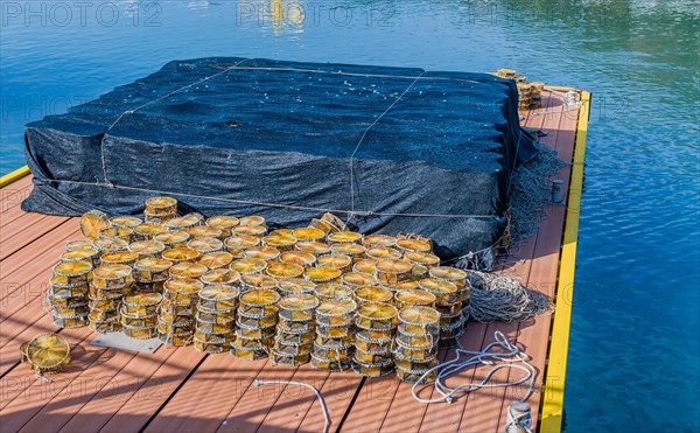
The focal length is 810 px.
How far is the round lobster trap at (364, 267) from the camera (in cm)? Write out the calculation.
Edge pixels: (352, 267), (375, 267)
Physical size ≈ 29.9 cm
Size in the image = 375 - 352 = 23 px
Depth = focal length · physical size / size in the image = 810 · 29.9 / 23 = 1053.0 cm
